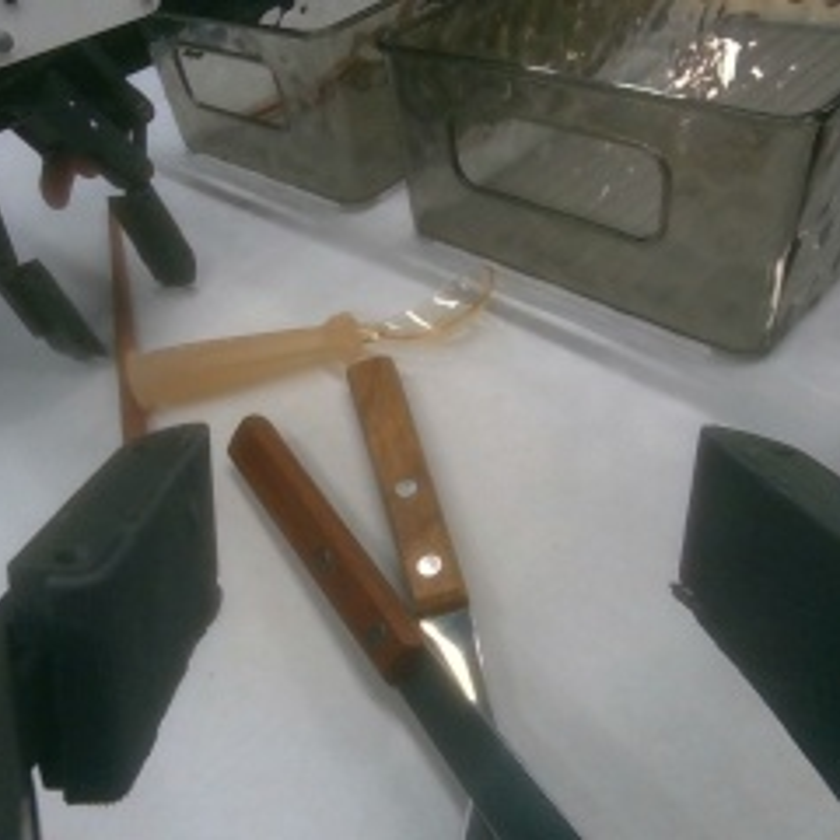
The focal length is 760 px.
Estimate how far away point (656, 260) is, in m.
0.230
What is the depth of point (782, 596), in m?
0.081
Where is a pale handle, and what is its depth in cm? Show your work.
Location: (194, 372)
Opposite edges: (132, 383), (362, 340)
Span in pixels = √((362 - 132)² + (383 - 340)²) = 234 px
Actual span ≈ 8.0 cm
Depth = focal length · actual span / span in pixels = 760 · 8.0 / 234 = 26.0 cm
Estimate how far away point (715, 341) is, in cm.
23.2
